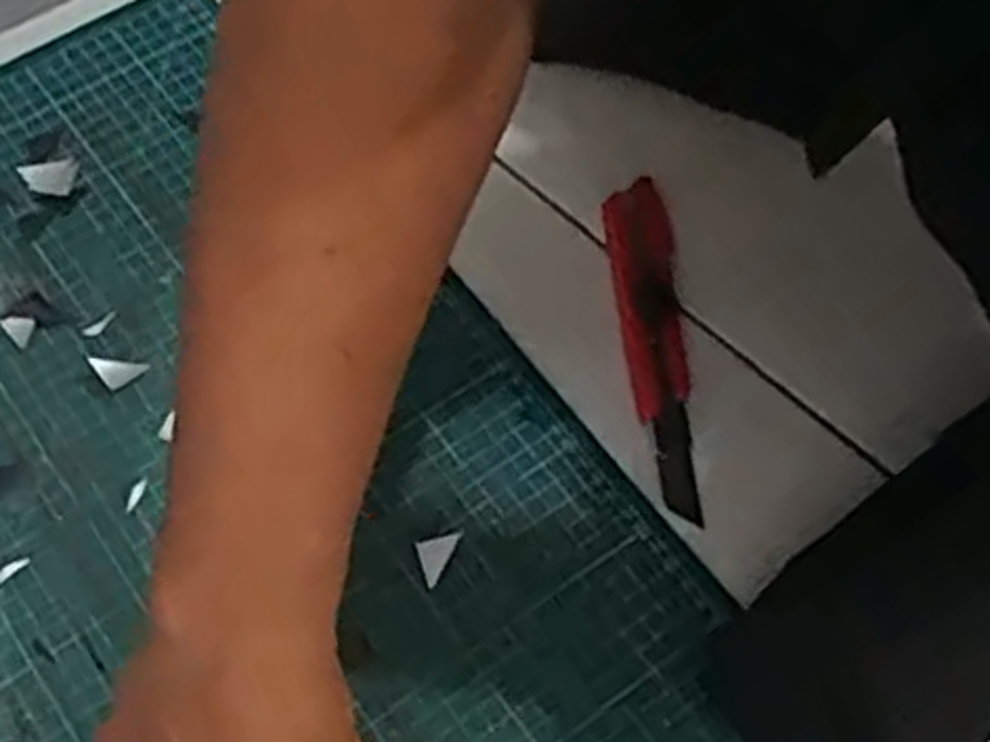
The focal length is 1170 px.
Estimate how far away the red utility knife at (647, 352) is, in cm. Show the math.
Edges: (636, 179), (678, 517)
Physical size across the line of sight ≈ 16.2 cm
Size in pixels = √((678 − 636)² + (517 − 179)²) = 341 px
Distance from the camera = focal length × physical size / size in pixels = 1170 × 16.2 / 341 = 55.6 cm
